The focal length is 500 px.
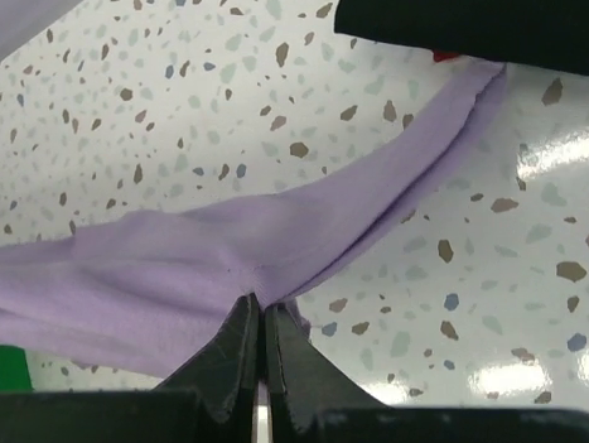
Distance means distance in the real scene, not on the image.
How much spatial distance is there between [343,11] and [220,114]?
198mm

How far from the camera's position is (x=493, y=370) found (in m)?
0.430

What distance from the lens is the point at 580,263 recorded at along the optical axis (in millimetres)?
405

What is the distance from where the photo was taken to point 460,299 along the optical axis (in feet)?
1.453

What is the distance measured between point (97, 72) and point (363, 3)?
15.45 inches

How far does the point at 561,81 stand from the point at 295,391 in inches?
16.65

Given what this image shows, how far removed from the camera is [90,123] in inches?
25.33

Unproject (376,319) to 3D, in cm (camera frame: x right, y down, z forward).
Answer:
(7.8, 9.4, 47.5)

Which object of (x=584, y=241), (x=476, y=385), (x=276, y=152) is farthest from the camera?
(x=276, y=152)

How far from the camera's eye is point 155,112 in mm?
594

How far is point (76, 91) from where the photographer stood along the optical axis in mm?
654

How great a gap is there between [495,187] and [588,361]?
0.158m

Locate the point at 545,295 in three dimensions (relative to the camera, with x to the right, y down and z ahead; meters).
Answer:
(0.206, 0.061, 0.414)

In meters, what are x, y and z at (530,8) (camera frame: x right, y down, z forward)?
(0.158, -0.143, 0.346)

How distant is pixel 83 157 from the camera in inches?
25.50

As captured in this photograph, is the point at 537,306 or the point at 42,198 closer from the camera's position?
the point at 537,306

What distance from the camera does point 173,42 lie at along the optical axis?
0.584 meters

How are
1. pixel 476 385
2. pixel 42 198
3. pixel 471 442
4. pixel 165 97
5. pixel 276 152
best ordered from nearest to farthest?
pixel 471 442 → pixel 476 385 → pixel 276 152 → pixel 165 97 → pixel 42 198

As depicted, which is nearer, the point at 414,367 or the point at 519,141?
the point at 519,141

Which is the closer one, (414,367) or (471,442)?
(471,442)

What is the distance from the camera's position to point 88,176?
643mm

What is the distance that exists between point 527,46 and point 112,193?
483mm

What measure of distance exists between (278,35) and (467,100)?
8.32 inches
